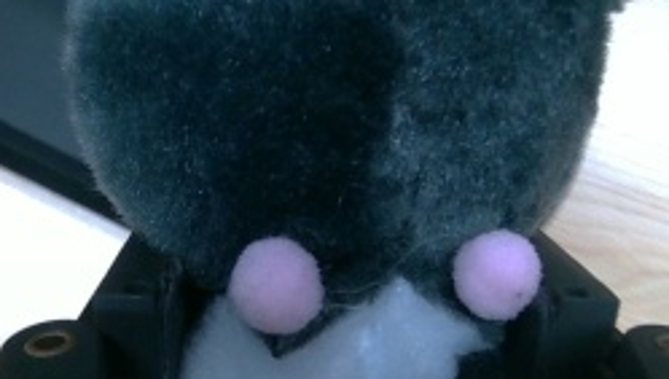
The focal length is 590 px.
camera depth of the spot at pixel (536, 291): 7.8 centimeters
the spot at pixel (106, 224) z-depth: 23.5 centimeters
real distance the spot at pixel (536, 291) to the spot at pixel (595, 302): 0.7 centimeters
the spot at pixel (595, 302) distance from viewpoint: 7.5 centimeters
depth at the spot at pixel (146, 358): 7.3 centimeters
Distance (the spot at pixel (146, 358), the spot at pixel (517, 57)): 5.8 centimeters
